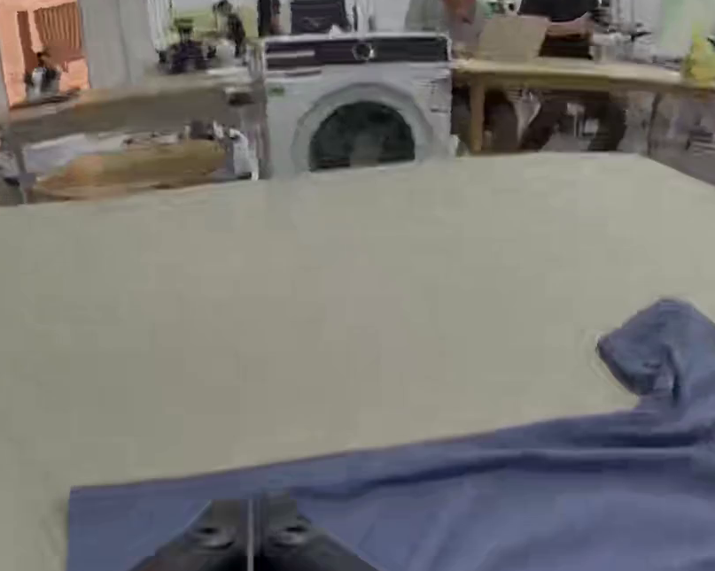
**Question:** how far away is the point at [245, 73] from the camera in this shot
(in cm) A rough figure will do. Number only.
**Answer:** 151

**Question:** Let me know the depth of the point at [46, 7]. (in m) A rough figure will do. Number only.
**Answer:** 4.62

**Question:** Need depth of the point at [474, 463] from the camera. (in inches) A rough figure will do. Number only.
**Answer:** 13

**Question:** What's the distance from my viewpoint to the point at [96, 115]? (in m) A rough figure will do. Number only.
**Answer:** 1.30

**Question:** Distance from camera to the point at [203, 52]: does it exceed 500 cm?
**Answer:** No

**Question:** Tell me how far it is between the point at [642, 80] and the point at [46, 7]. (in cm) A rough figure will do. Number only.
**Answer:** 614

